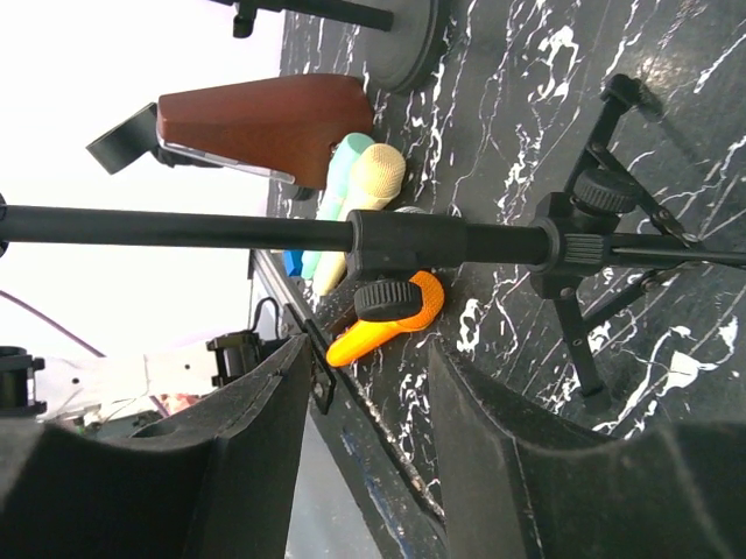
To line the stand at pixel (571, 239) up with the gripper, the robot's other arm would have to move it in this image to the left.
Considering only the image's vertical axis, the way the stand at pixel (571, 239) lies from the microphone at pixel (364, 337) is up.
If the microphone at pixel (364, 337) were picked up and set down at the stand at pixel (571, 239), it would have traveled across the image to the right.
the depth move for the stand at pixel (571, 239) to reach the microphone at pixel (364, 337), relative to the camera, is farther
